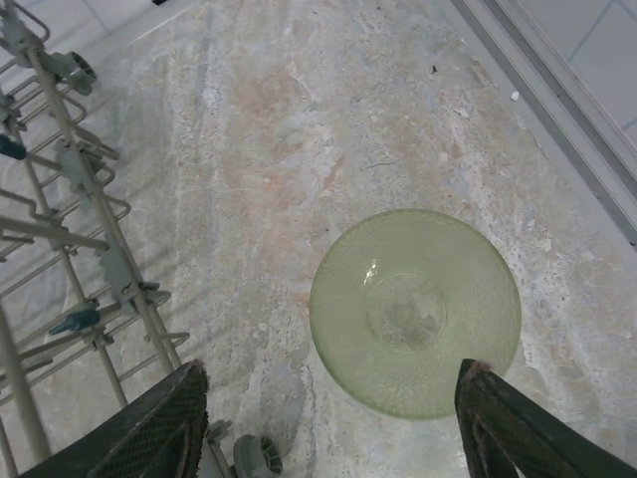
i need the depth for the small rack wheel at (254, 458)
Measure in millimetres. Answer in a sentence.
The estimated depth of the small rack wheel at (254, 458) from the camera is 227 mm.

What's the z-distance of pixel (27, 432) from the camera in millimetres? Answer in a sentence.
The depth of pixel (27, 432) is 117 mm.

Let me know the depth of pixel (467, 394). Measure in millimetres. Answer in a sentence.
The camera is separated from pixel (467, 394) by 87 mm.

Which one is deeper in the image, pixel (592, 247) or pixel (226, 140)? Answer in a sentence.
Comparing how far pixel (226, 140) and pixel (592, 247) are from the camera, the farther is pixel (226, 140).

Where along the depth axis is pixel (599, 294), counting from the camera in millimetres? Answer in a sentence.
From the lens, pixel (599, 294) is about 238 mm away.

